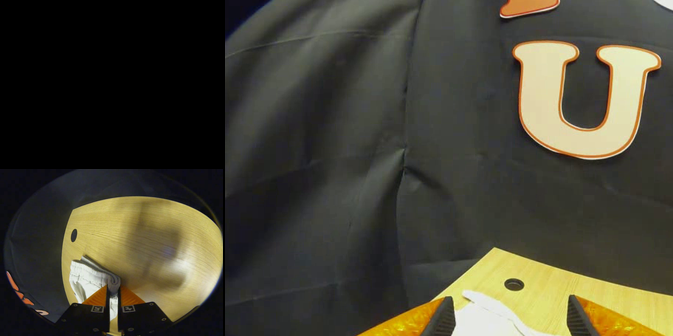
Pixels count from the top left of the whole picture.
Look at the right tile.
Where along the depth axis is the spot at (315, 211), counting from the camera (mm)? approximately 496 mm
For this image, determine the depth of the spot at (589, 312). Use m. approximately 0.089 m
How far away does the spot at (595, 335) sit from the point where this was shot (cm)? approximately 6.8 cm
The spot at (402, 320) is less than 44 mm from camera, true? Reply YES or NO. NO
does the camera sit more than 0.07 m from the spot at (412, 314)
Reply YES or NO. YES
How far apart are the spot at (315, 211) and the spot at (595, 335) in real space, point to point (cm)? approximately 58.1 cm
